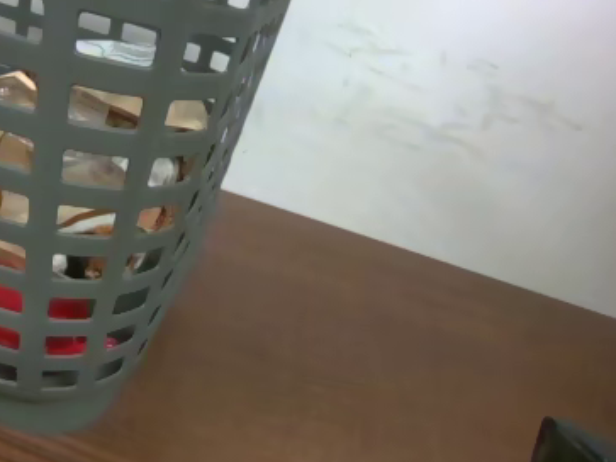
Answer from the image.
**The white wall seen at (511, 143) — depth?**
589 mm

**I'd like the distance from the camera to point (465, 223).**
631 mm

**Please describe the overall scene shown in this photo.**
A perforated grey-green plastic container stands at the left, with assorted items, some of them red, visible through its openings. It is next to a brown surface that meets a pale wall with faint scuff marks. A dark object is partly visible in the lower right corner.

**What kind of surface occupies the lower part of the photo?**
A brown, wood-like surface

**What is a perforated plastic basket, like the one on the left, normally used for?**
It is normally used for holding items or collecting waste.

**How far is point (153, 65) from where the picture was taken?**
172 mm

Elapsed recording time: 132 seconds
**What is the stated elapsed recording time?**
132 seconds

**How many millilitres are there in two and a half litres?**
2,500 millilitres

